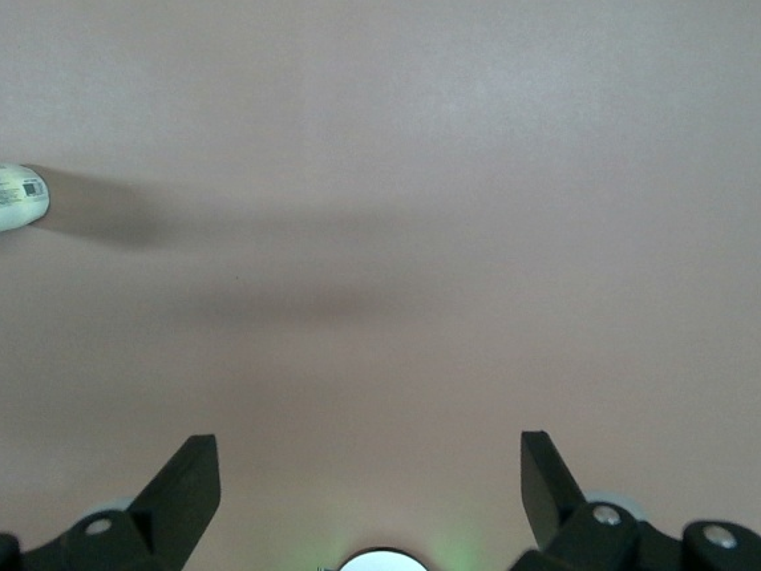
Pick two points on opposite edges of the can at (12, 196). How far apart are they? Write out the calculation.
True size: about 7.6 cm
Edge pixels: (12, 163), (12, 229)
Apparent size = 229 - 163 = 66 px
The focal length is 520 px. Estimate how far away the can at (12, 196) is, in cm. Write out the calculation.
Distance = focal length * true size / apparent size = 520 * 7.6 / 66 = 59.9 cm
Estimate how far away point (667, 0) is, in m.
0.55
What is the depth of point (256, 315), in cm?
64.1
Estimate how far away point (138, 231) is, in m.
0.62
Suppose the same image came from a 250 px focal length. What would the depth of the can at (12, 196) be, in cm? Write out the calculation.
Distance = focal length * true size / apparent size = 250 * 7.6 / 66 = 28.8 cm
